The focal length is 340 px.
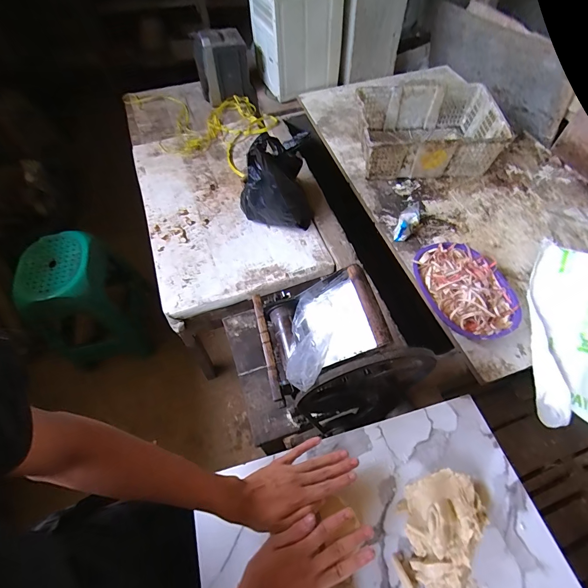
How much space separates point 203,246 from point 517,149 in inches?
49.22

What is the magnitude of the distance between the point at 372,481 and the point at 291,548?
15.9 cm

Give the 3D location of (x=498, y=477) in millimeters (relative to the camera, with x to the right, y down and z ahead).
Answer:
(321, 288, 528)

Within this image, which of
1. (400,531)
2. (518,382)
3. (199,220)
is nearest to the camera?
(400,531)

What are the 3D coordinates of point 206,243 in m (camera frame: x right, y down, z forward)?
(-0.294, -0.169, 1.137)

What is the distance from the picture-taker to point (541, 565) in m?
0.466

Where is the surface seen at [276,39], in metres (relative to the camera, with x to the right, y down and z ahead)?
(-0.072, -1.039, 1.376)

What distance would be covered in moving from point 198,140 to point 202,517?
142.6cm

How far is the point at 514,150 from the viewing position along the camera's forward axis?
4.274 ft

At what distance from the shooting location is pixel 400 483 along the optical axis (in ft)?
1.721

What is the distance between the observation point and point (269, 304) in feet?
2.298

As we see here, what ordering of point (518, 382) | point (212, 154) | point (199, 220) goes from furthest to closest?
point (212, 154)
point (199, 220)
point (518, 382)

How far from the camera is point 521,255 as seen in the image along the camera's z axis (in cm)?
102.7

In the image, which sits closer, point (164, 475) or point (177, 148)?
point (164, 475)

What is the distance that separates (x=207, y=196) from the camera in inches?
50.08

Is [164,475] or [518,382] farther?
[518,382]

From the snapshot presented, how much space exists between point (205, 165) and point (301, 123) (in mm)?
526

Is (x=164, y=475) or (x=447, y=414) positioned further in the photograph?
(x=447, y=414)

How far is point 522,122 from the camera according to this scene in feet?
4.486

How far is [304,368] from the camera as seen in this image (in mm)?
542

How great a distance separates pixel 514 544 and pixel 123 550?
546 millimetres

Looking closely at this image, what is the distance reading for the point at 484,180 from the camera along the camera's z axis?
1.232m

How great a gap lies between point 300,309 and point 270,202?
1.678 feet
